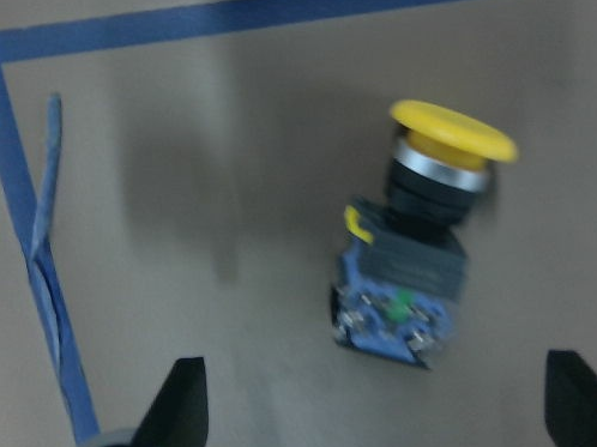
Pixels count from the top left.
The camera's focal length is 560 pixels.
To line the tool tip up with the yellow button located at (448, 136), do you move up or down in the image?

up

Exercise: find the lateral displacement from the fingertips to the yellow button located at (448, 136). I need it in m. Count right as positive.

0.023

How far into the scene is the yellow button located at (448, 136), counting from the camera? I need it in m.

0.162

